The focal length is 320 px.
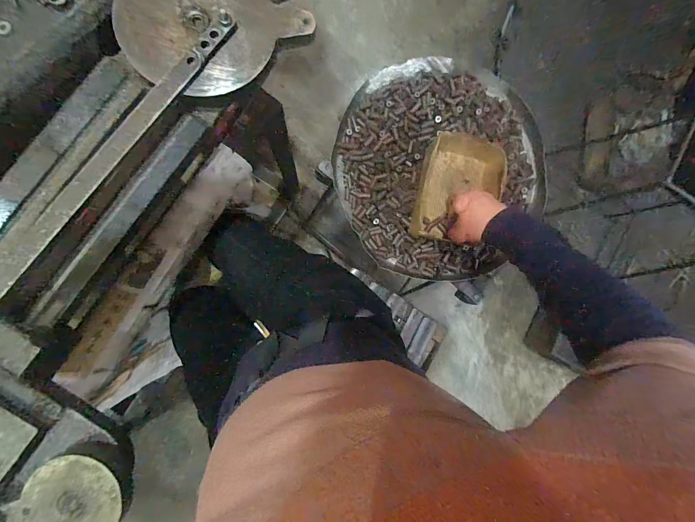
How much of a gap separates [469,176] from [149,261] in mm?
541

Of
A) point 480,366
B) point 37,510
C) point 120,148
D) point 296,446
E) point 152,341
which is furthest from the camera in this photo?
point 480,366

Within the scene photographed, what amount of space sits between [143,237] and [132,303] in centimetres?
11.0

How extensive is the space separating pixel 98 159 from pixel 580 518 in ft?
1.730

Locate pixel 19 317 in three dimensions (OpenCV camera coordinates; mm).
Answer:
(-356, 61, 352)

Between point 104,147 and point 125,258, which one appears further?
point 125,258

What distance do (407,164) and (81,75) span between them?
0.461m

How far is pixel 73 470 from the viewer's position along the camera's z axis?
1.058 feet

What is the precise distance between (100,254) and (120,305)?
0.333 feet

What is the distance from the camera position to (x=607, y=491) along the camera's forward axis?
15.8 cm

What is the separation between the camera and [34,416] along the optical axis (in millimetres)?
341

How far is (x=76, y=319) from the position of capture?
1.339 ft

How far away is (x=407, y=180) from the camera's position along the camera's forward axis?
55.7 cm

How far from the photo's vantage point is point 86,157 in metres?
0.375

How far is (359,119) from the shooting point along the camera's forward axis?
1.796 ft

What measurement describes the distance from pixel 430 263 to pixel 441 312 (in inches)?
26.75

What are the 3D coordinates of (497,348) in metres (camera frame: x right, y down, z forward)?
(0.590, 0.342, 1.258)

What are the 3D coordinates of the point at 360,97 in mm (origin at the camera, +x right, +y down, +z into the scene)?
(24, -274, 540)

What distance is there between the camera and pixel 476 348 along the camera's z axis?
4.129 feet

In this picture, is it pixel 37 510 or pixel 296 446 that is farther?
pixel 37 510

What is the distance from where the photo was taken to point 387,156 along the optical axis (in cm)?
55.9

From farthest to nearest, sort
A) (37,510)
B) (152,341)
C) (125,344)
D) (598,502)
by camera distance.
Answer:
1. (152,341)
2. (125,344)
3. (37,510)
4. (598,502)

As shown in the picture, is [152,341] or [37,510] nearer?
[37,510]
